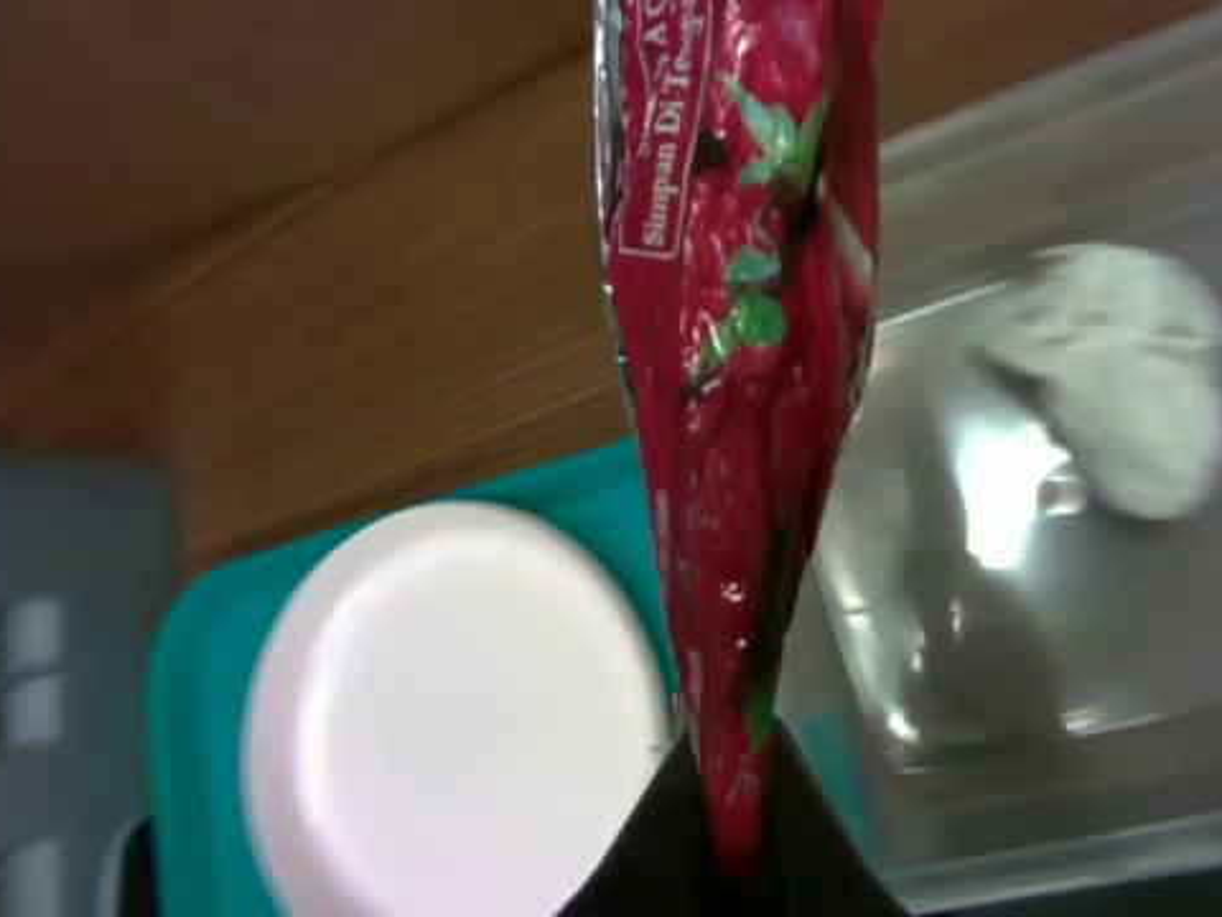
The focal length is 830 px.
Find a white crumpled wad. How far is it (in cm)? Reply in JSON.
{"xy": [1111, 383], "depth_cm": 27.1}
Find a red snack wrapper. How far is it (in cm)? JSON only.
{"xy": [742, 383], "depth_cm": 6.8}
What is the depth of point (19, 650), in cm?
32.7
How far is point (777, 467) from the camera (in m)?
0.069
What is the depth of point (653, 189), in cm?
6.8
